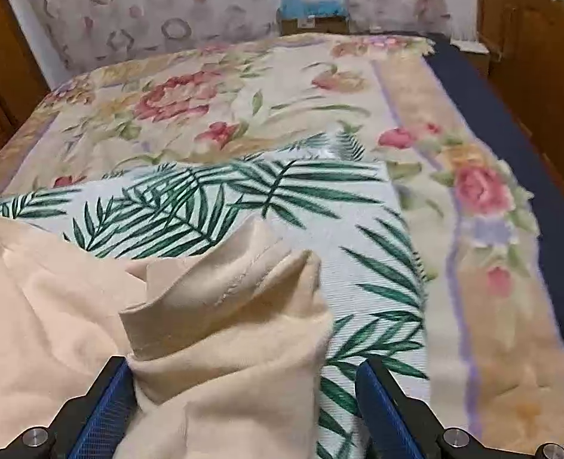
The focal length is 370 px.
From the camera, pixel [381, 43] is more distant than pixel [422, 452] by 100.5 centimeters.
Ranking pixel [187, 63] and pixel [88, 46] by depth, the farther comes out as pixel [88, 46].
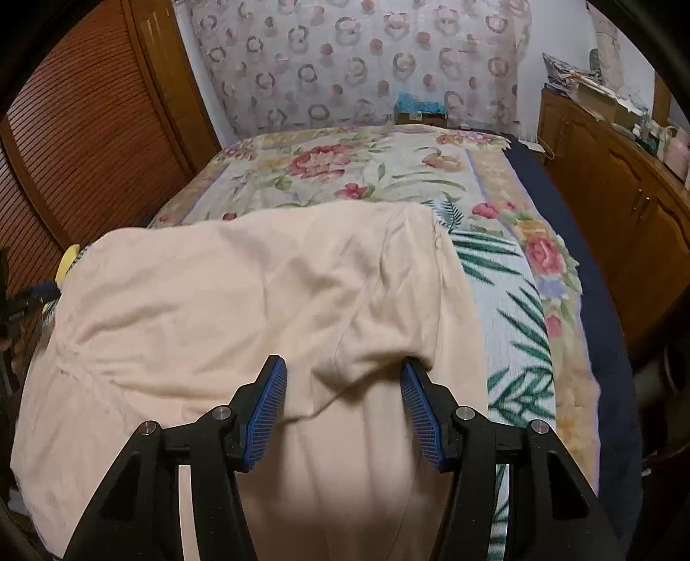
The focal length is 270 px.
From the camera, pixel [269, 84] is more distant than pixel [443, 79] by 18.8 centimeters.
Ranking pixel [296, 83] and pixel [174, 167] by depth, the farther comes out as pixel [296, 83].
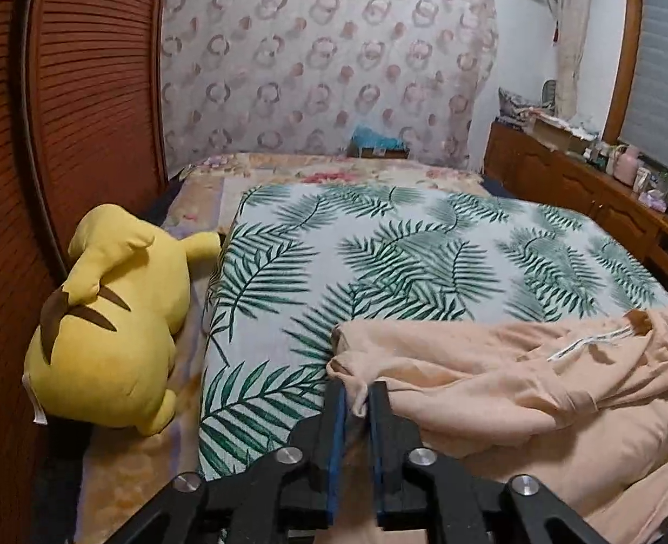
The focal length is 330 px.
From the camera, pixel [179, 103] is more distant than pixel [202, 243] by 105.2 centimeters.
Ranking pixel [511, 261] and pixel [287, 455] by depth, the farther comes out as pixel [511, 261].
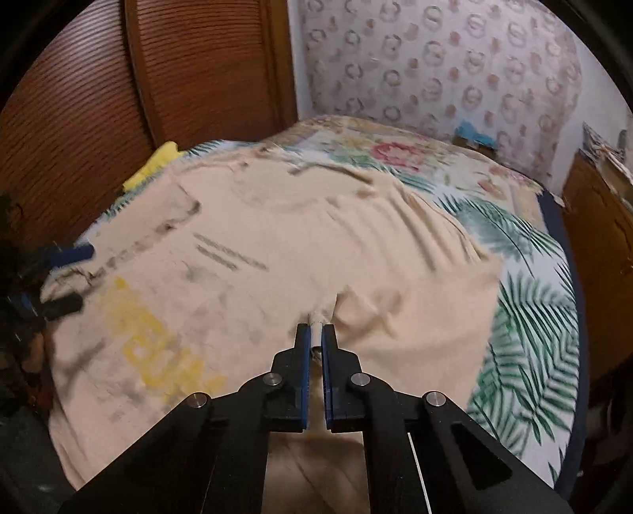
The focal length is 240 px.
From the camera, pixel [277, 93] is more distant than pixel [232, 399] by 96.5 centimeters.
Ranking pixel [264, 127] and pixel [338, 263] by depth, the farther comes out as pixel [264, 127].
